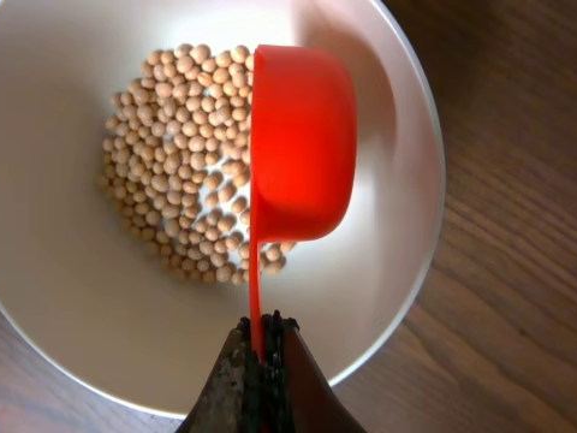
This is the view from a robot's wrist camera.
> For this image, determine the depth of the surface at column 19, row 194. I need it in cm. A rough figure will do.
15
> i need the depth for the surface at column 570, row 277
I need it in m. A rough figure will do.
0.22
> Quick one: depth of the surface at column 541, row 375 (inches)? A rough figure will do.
9
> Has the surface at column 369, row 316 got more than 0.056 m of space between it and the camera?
Yes
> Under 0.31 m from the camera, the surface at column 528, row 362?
Yes
